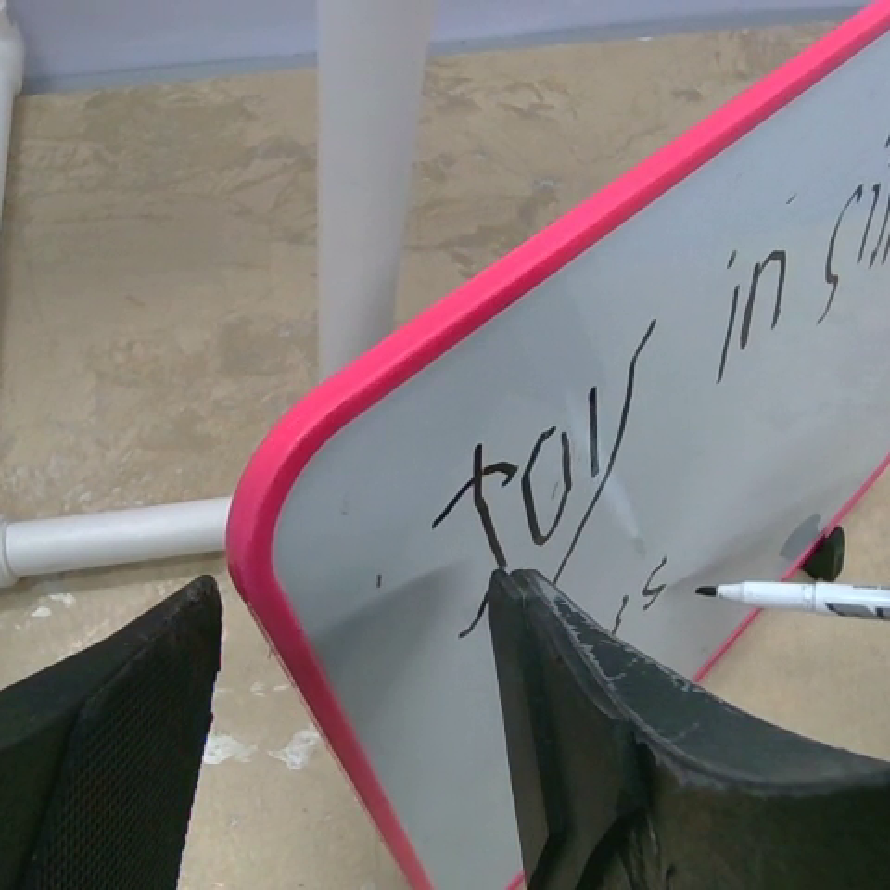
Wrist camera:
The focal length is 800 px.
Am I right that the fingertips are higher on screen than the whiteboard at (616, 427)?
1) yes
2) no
2
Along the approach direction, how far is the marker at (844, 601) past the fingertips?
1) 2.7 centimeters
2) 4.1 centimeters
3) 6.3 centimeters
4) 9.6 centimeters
2
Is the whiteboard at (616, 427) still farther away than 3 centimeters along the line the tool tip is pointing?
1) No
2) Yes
2
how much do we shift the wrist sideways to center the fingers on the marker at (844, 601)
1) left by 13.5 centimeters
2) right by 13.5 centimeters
2
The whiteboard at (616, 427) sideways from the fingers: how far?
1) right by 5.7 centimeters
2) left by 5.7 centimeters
1
